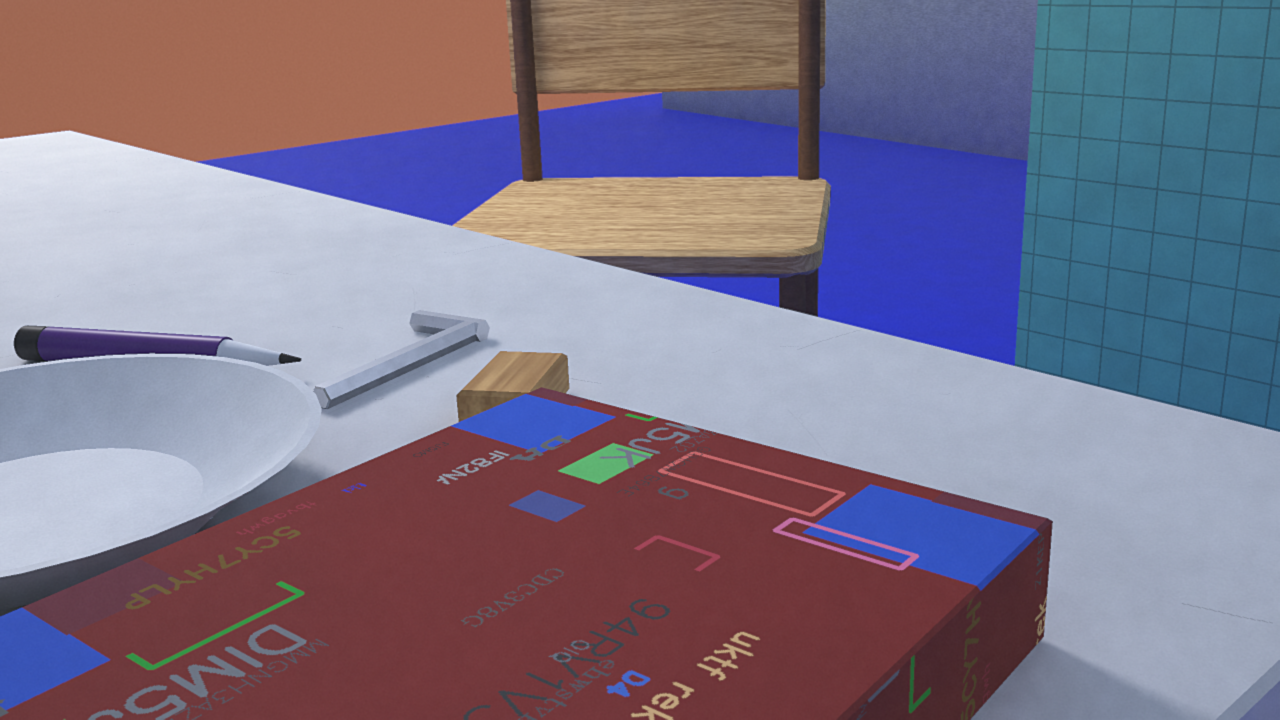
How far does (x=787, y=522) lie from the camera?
0.249m

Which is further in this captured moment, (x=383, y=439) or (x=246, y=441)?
(x=383, y=439)

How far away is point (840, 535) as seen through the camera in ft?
0.798

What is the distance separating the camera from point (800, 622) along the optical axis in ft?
0.699

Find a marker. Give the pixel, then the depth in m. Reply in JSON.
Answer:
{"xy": [132, 342], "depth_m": 0.442}

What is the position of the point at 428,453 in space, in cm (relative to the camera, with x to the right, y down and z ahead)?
(-5.0, 2.2, 29.1)

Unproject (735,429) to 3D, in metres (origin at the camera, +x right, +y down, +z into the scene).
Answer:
(0.029, 0.021, 0.372)

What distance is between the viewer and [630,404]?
1.296ft

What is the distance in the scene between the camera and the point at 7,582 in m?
0.262

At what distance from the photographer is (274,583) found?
0.234 m

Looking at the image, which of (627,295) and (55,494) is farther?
(627,295)

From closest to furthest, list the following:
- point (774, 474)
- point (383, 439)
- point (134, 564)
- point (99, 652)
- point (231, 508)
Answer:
point (99, 652) → point (134, 564) → point (774, 474) → point (231, 508) → point (383, 439)

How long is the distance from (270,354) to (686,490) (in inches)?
8.58

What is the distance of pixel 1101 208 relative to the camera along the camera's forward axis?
1.391 metres

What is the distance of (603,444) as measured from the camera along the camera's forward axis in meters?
0.292

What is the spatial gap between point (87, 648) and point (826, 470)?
0.497 feet

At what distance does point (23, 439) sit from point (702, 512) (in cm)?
22.5

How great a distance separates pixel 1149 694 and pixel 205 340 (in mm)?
328
